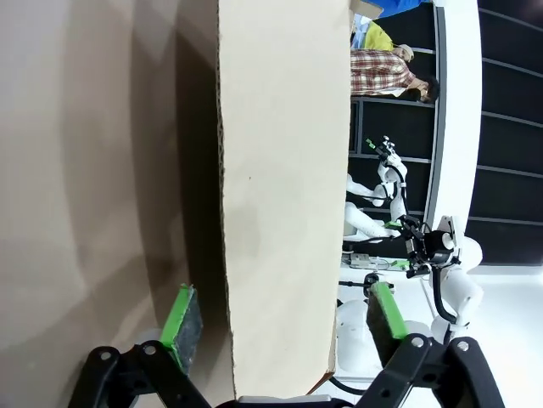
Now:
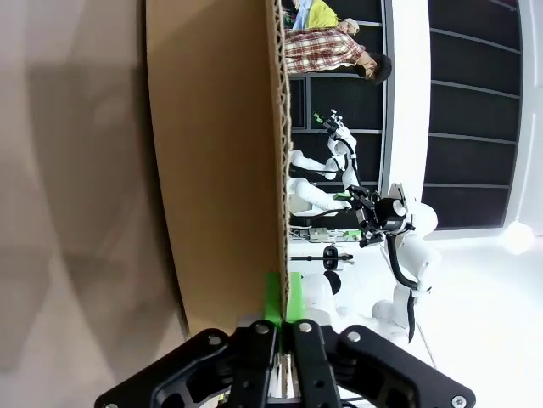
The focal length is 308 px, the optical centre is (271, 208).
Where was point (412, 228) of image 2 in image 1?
[458, 262]
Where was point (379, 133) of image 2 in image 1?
[428, 162]
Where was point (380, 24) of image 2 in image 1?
[434, 51]
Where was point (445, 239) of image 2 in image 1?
[484, 274]
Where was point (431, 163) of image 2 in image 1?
[477, 196]
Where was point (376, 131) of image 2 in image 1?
[425, 160]
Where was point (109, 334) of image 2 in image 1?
hidden
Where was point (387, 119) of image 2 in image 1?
[437, 148]
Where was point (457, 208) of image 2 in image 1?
[500, 244]
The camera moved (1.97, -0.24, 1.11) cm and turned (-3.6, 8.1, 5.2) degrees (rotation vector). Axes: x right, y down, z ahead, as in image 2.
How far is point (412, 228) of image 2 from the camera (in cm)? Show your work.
Match in image 1: (458, 262)
Lens distortion: too large to triangulate
Estimated depth: about 70.5 cm
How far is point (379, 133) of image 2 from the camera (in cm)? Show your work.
Match in image 1: (428, 162)
Lens distortion: too large to triangulate
Estimated depth: about 443.8 cm
